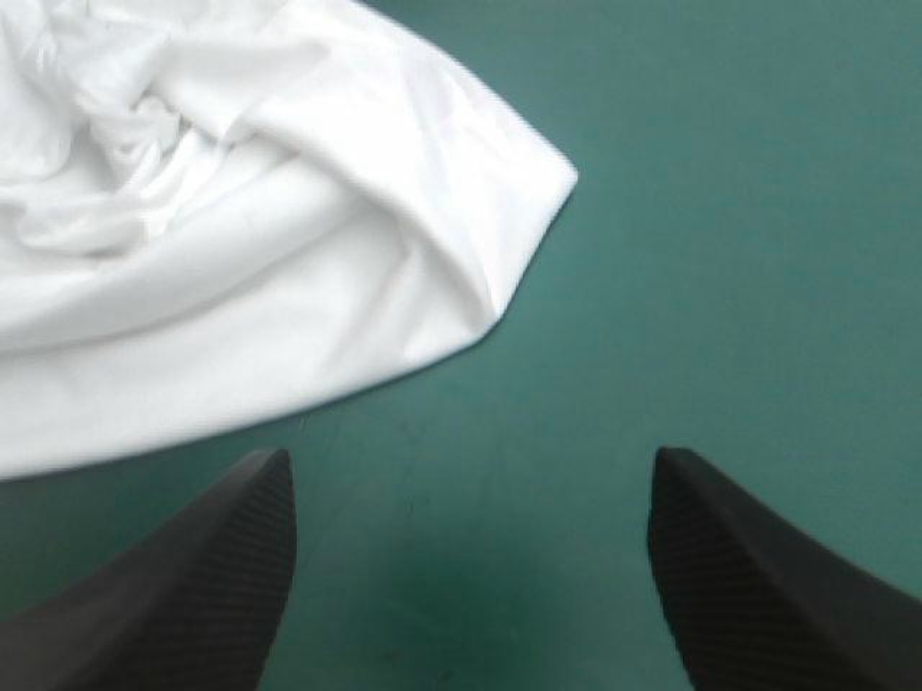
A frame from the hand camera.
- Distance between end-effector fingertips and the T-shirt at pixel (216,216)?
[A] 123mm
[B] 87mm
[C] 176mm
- C
